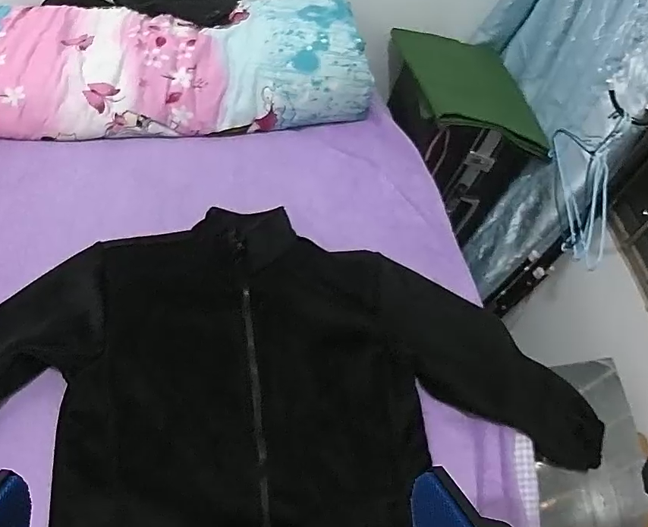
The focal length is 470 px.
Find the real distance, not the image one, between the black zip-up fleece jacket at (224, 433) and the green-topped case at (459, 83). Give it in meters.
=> 0.979 meters
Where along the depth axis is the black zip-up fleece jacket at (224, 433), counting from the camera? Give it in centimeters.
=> 57.8 centimeters
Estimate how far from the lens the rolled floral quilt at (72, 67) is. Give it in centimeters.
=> 82.4 centimeters
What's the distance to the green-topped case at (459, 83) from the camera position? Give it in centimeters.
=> 108.6 centimeters
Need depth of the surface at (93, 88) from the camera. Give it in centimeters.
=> 83.0 centimeters
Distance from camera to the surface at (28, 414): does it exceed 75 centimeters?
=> No
